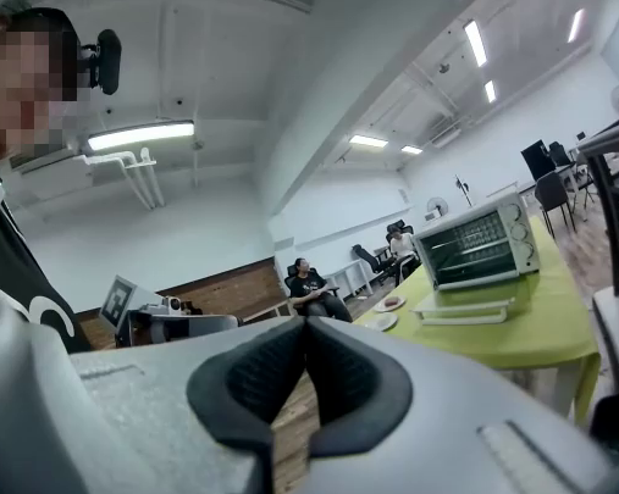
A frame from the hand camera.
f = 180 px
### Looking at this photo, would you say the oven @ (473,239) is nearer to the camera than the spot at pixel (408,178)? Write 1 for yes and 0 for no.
1

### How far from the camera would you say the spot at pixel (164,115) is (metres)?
1.65

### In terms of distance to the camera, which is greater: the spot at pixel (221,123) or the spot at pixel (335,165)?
spot at pixel (335,165)

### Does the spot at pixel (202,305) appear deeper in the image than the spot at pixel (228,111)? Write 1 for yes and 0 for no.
1

